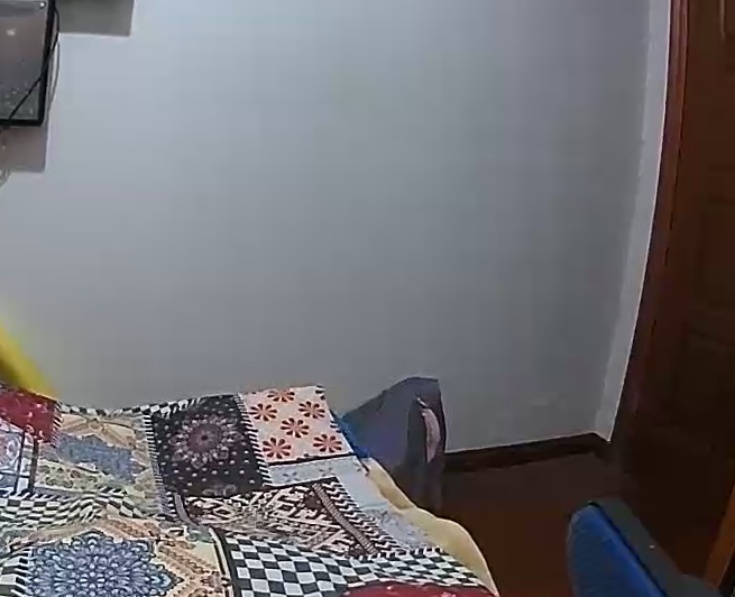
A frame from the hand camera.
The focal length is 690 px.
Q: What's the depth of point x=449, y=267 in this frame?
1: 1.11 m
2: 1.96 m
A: 2
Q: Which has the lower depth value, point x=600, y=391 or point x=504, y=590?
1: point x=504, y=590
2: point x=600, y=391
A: 1
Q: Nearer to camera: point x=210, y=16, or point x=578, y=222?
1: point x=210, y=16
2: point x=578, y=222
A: 1
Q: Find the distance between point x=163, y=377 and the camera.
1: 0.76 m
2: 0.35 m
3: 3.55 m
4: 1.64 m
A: 4
